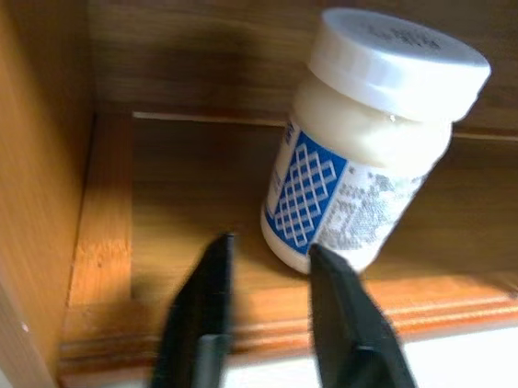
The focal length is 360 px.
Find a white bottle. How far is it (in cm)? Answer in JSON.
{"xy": [386, 87], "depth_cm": 10.5}
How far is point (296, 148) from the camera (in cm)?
13.5
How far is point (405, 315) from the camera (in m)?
0.160
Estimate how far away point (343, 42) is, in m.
0.107
